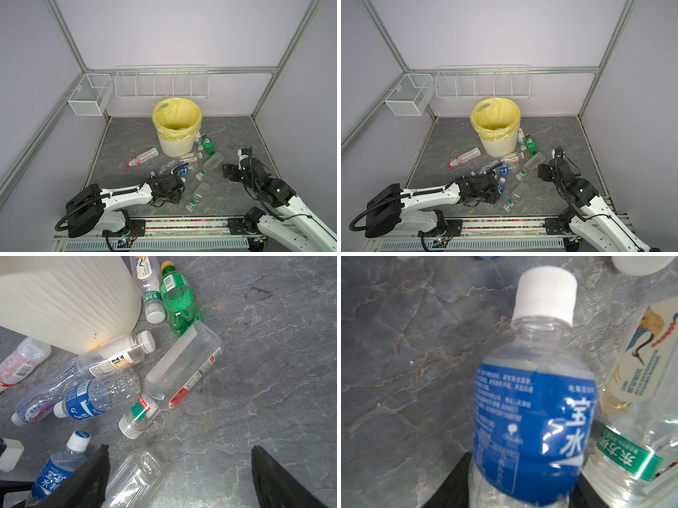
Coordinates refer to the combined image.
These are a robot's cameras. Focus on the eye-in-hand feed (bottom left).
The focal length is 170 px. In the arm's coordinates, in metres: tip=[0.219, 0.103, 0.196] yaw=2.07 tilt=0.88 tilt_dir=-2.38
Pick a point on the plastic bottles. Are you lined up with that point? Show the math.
Plastic bottles: at (105, 395)
Where the gripper would land, going straight down: (214, 439)
Error right in the image ≈ -0.168 m
Error up in the image ≈ 0.065 m
Image right, in the arm's axes = (cos(yaw), sin(yaw)) = (cos(2.07), sin(2.07)) = (-0.479, 0.878)
Image up, in the arm's axes = (-sin(yaw), cos(yaw)) = (-0.878, -0.479)
Move = error right × image right + error up × image up = -0.168 × (-0.479, 0.878) + 0.065 × (-0.878, -0.479) = (0.023, -0.179) m
Target = tip + move = (0.219, 0.103) + (0.023, -0.179) = (0.242, -0.076) m
Distance to move = √(0.023² + (-0.179)²) = 0.180 m
Lined up (within 0.02 m)? 0.180 ≥ 0.02, so no
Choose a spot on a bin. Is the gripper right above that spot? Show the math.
Bin: at (56, 296)
Where the gripper would land, going straight down: (214, 439)
Error right in the image ≈ -0.179 m
Error up in the image ≈ 0.174 m
Image right, in the arm's axes = (cos(yaw), sin(yaw)) = (cos(2.07), sin(2.07)) = (-0.479, 0.878)
Image up, in the arm's axes = (-sin(yaw), cos(yaw)) = (-0.878, -0.479)
Move = error right × image right + error up × image up = -0.179 × (-0.479, 0.878) + 0.174 × (-0.878, -0.479) = (-0.067, -0.241) m
Target = tip + move = (0.219, 0.103) + (-0.067, -0.241) = (0.152, -0.138) m
Distance to move = √((-0.067)² + (-0.241)²) = 0.250 m
Lined up (within 0.02 m)? 0.250 ≥ 0.02, so no
